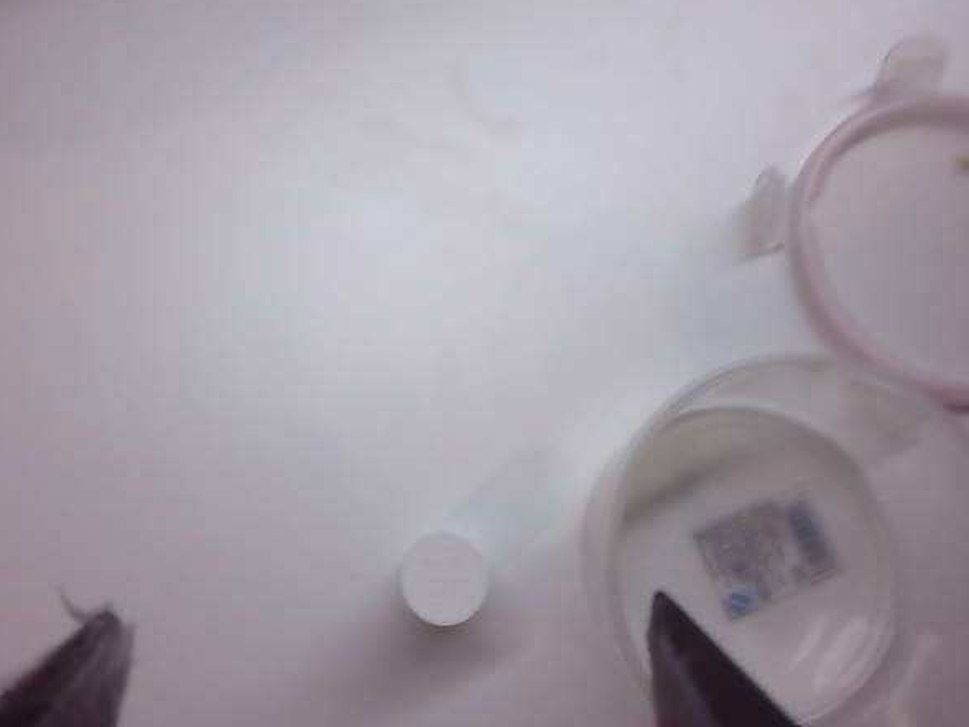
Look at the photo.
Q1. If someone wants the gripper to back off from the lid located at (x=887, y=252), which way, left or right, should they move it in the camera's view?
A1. left

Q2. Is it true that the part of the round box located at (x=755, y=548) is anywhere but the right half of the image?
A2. no

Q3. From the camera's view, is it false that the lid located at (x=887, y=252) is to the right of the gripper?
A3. no

